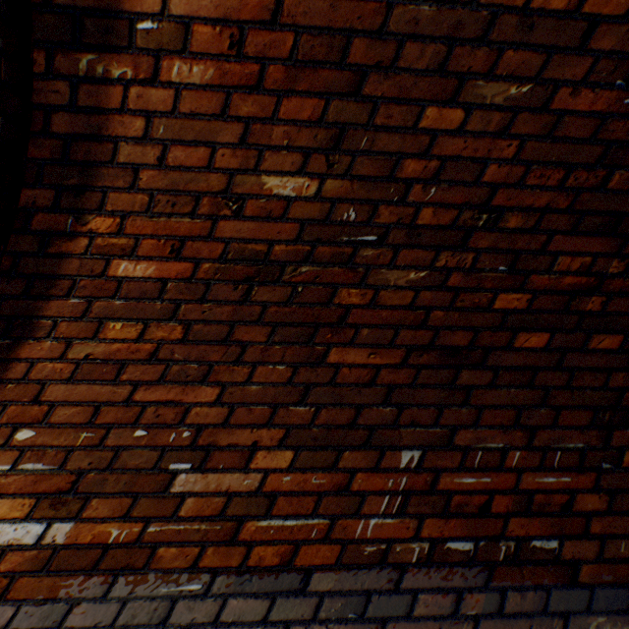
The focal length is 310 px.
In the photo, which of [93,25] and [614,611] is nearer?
[93,25]

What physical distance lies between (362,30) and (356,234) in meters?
0.66

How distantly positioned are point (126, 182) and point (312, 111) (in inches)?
29.4

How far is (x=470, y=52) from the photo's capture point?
1.08 metres

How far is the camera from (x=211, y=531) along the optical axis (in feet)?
3.89

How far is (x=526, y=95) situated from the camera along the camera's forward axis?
1.15 metres

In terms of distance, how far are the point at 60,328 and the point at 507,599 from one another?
203 centimetres

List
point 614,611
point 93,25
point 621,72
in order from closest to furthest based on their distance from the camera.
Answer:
point 93,25
point 621,72
point 614,611

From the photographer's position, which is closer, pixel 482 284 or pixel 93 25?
pixel 93 25

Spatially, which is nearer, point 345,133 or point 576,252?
point 345,133

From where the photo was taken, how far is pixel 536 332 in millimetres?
1394

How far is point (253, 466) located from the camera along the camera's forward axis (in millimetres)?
1250

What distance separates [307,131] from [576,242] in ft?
4.01

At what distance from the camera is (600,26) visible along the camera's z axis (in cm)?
105

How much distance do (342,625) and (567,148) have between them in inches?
78.0

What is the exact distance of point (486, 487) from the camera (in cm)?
129

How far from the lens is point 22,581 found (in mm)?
1107

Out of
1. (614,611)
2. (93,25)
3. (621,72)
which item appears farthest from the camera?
(614,611)

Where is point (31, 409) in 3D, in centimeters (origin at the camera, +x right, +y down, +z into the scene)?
(-111, 37, 124)

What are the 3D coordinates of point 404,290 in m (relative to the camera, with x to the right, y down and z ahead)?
(0.38, -0.10, 1.35)

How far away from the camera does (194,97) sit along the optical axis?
1.11m

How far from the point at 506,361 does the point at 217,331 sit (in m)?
1.26

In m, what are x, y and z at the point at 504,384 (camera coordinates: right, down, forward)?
(0.83, 0.31, 1.37)
